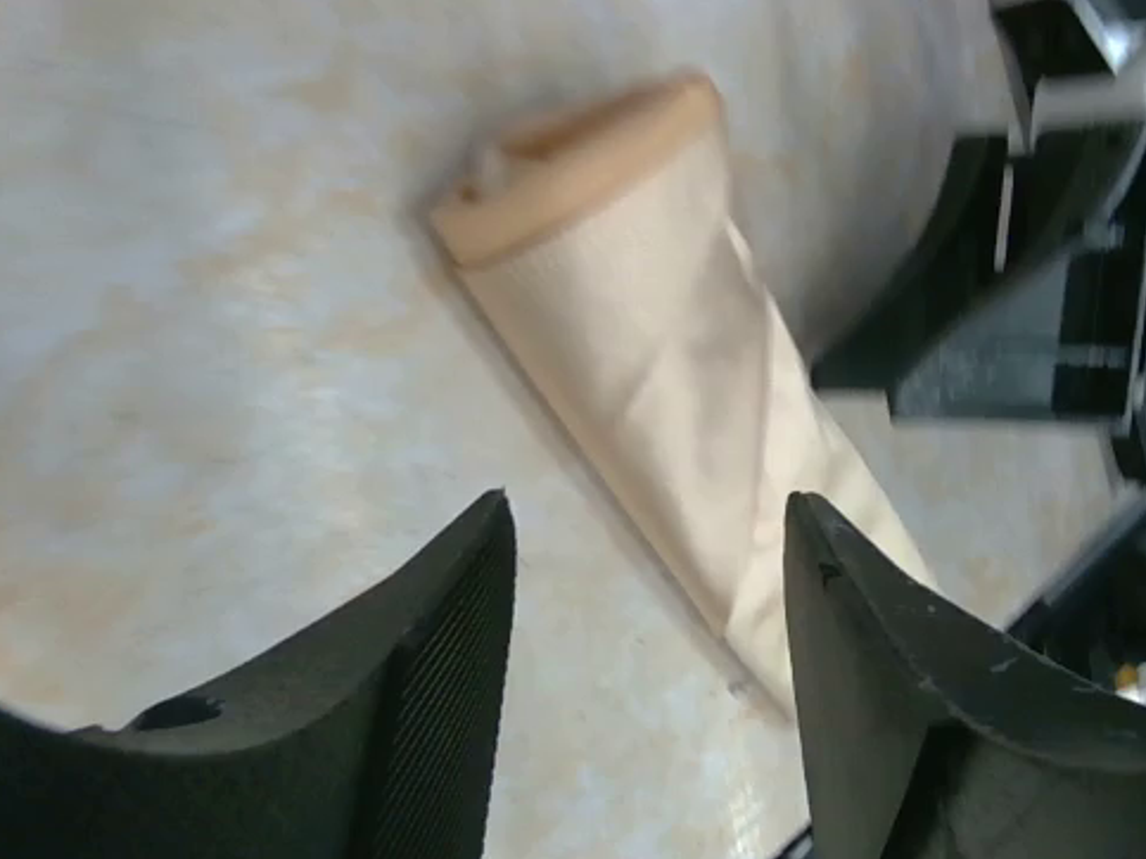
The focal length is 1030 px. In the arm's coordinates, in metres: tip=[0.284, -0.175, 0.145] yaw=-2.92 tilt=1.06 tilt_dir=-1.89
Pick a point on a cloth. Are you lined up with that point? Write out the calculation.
Cloth: pixel (594, 245)
Spot straight below the gripper: (284, 455)
Gap right in the picture ~ 0.063 m
Gap up in the picture ~ 0.051 m
Picture right, in the arm's axes = (cos(yaw), sin(yaw)) = (cos(-2.92), sin(-2.92)) = (-0.976, -0.220)
Picture up, in the arm's axes = (-sin(yaw), cos(yaw)) = (0.220, -0.976)
Move = gap right * picture right + gap up * picture up = 0.063 * (-0.976, -0.220) + 0.051 * (0.220, -0.976) = (-0.050, -0.064) m
Target = tip + move = (0.284, -0.175) + (-0.050, -0.064) = (0.234, -0.239) m
Length of the move = sqrt((-0.050)**2 + (-0.064)**2) = 0.081 m
Lined up (within 0.02 m)? 0.081 >= 0.02, so no
